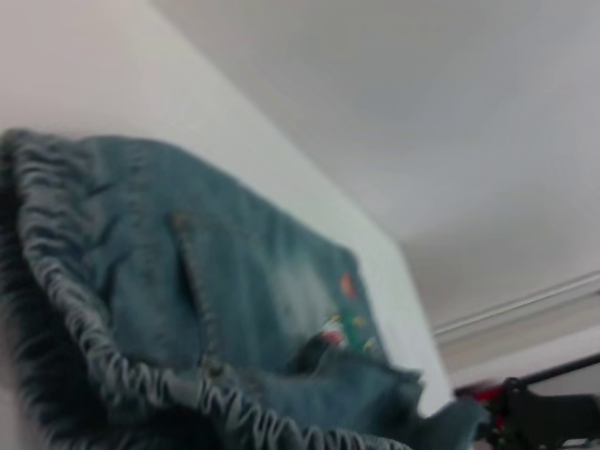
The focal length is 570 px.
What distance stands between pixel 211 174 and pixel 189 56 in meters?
0.152

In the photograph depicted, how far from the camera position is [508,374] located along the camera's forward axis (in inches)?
80.05

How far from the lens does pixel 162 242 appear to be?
0.320 meters

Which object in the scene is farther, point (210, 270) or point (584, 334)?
point (584, 334)

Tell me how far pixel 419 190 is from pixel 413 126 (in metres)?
0.166

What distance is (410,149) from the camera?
2.343 ft

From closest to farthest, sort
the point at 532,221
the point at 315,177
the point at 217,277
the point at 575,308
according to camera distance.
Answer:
the point at 217,277, the point at 315,177, the point at 532,221, the point at 575,308

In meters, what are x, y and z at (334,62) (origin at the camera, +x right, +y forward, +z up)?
(0.039, 0.540, 0.157)

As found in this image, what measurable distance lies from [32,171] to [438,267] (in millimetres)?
947

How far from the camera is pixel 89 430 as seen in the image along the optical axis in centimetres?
22.1

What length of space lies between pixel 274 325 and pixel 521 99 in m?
0.439

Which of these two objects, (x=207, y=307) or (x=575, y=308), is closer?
(x=207, y=307)

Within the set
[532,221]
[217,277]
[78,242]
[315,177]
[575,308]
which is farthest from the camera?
[575,308]

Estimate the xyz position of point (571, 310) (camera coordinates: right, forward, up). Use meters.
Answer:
(0.829, 1.719, -0.245)

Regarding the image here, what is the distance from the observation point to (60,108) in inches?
12.12

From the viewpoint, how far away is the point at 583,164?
85.5 cm

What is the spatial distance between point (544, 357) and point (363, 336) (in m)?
1.525

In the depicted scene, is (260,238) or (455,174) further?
(455,174)

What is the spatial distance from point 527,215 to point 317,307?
59.8 centimetres

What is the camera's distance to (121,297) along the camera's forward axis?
0.887 ft

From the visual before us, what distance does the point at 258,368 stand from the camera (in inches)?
14.49

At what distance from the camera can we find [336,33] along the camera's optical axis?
1.665 feet

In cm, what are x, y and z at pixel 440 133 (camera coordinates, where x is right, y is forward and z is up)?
(17.9, 69.7, 11.6)
